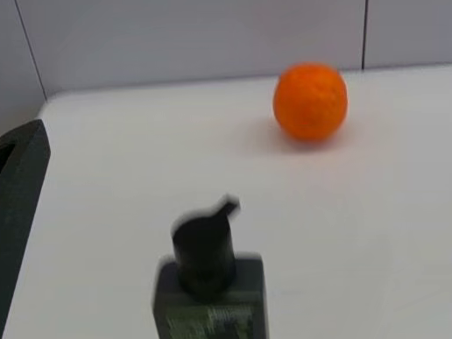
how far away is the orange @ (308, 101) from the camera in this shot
approximately 545 millimetres
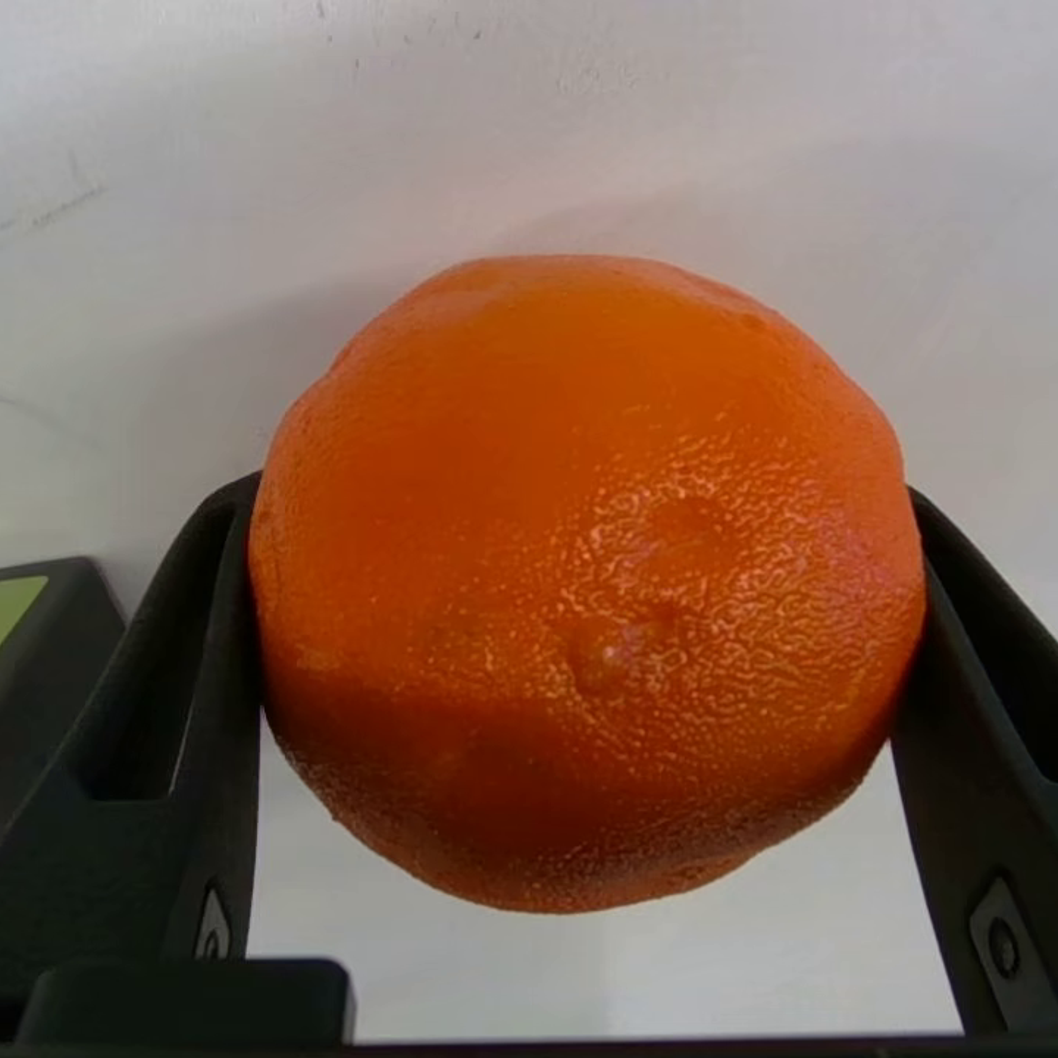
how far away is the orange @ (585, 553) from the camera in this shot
approximately 79 millimetres
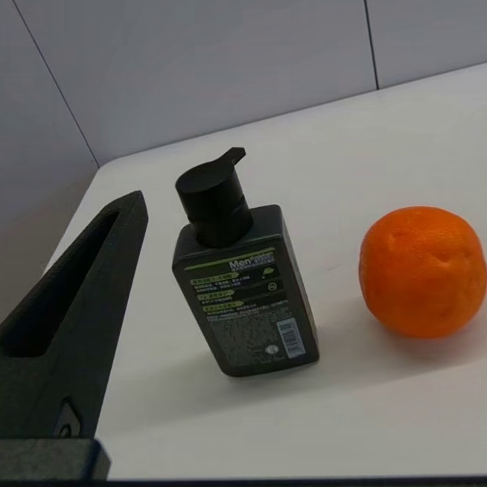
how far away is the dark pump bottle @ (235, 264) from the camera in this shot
approximately 256 millimetres
